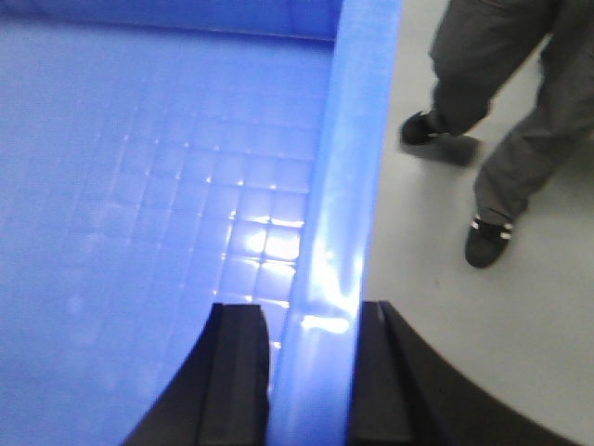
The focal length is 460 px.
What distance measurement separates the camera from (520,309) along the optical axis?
107.5 cm

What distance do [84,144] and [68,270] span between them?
86 mm

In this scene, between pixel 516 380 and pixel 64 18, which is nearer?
pixel 64 18

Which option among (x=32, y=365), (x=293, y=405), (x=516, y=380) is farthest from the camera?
(x=516, y=380)

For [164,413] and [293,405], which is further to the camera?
[293,405]

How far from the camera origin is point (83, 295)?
0.262m

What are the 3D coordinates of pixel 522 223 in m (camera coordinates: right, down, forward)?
(0.599, 0.042, 1.225)

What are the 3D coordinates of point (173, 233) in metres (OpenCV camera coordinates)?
(-0.072, 0.015, 0.268)

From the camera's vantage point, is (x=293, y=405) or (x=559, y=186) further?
(x=559, y=186)

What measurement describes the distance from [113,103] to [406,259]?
940 millimetres

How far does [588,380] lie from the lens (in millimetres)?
1004

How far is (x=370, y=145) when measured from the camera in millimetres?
166

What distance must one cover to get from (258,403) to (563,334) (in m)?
1.191

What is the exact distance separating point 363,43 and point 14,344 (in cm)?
24.5

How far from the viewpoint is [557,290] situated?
108.6 centimetres

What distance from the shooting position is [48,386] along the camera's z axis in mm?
249

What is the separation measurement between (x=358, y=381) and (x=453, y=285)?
108.9cm

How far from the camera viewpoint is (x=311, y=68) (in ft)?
0.985

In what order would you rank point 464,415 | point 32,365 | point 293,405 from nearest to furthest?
1. point 464,415
2. point 293,405
3. point 32,365

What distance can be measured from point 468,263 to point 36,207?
1078 mm

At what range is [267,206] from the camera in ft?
0.896

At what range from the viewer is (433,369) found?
8.0 centimetres

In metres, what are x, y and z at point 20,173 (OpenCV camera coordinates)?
(-0.180, -0.022, 0.302)
